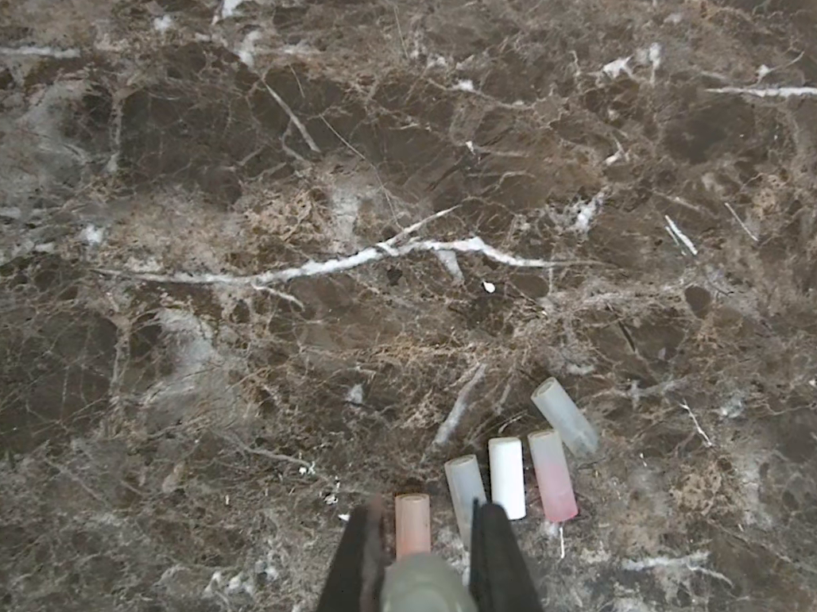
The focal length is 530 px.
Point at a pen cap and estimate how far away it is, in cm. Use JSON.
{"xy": [571, 425], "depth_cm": 25.7}
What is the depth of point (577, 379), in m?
0.274
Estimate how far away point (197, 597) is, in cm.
22.1
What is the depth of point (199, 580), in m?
0.222
